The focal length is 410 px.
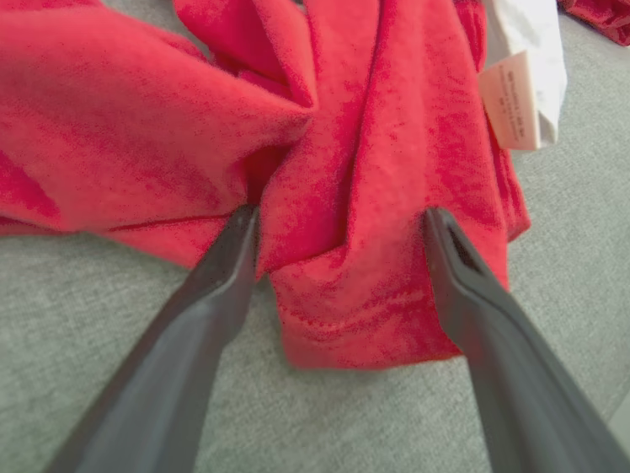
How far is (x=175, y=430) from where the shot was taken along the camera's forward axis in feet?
0.217

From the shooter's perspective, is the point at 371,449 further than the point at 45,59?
Yes

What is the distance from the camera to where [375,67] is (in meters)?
0.097

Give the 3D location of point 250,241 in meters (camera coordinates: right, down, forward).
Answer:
(-0.014, 0.001, 0.094)

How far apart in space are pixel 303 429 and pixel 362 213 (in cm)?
5.6

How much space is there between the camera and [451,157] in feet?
0.342

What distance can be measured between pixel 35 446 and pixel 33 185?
0.054m

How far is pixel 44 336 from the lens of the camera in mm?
89

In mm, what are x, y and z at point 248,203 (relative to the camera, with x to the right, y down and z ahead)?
(-17, -9, 106)

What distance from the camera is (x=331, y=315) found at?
105mm

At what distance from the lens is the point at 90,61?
7.4cm

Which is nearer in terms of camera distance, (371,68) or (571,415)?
(571,415)

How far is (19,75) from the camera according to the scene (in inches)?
2.96

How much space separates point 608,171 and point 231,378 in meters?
0.242

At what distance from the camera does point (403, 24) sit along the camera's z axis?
0.312 ft

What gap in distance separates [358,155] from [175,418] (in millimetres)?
66
